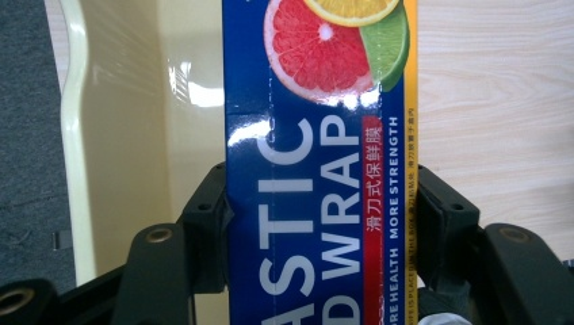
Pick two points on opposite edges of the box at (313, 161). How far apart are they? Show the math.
Physical size ≈ 5.3 cm
Opposite edges: (226, 161), (416, 161)
Apparent size = 416 − 226 = 190 px
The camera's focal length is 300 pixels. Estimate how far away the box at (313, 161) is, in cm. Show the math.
Depth = focal length × physical size ÷ apparent size = 300 × 5.3 ÷ 190 = 8.4 cm
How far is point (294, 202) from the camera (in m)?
0.08
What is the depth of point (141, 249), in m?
0.06
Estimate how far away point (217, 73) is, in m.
0.31
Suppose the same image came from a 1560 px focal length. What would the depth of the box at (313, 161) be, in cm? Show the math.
Depth = focal length × physical size ÷ apparent size = 1560 × 5.3 ÷ 190 = 43.5 cm
